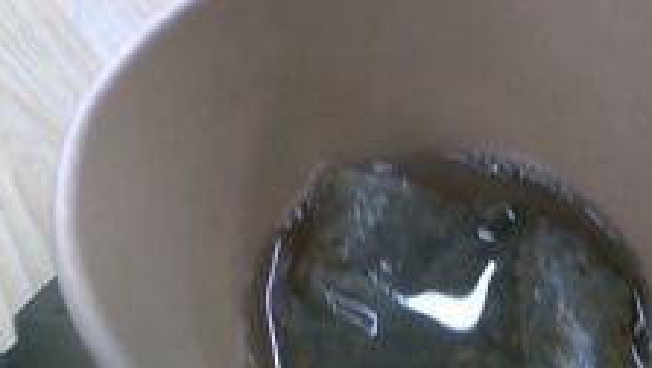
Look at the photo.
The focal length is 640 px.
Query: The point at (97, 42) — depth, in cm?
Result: 21.9 cm
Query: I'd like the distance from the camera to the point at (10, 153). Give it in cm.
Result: 19.3 cm
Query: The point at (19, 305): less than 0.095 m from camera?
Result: No
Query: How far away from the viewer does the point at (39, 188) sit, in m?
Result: 0.182 m
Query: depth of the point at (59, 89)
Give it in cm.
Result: 20.7 cm
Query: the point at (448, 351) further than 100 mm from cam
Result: No
